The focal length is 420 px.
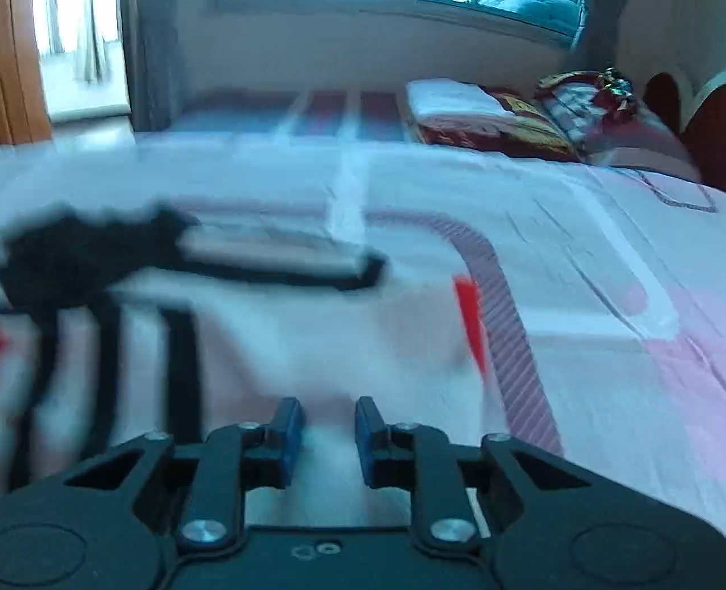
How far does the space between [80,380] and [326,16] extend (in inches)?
70.30

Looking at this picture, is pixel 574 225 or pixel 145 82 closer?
pixel 574 225

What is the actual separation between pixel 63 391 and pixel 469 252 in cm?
25.3

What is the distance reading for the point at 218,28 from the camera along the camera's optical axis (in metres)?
1.456

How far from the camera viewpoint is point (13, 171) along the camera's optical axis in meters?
0.366

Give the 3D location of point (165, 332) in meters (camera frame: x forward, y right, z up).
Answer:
(0.186, -0.094, -0.017)

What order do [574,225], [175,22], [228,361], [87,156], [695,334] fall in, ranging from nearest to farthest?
1. [228,361]
2. [695,334]
3. [574,225]
4. [87,156]
5. [175,22]

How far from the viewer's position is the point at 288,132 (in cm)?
129.7

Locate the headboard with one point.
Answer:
[725, 136]

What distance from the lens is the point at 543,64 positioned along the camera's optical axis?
1.599 metres

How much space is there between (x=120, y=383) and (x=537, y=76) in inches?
79.23

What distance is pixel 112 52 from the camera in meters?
2.546

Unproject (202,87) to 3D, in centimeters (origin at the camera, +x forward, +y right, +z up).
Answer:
(159.6, -68.4, 91.4)

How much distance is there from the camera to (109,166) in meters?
0.363

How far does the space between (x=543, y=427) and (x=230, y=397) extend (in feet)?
0.454

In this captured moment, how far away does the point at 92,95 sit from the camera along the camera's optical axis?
2.677 metres

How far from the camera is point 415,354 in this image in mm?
186
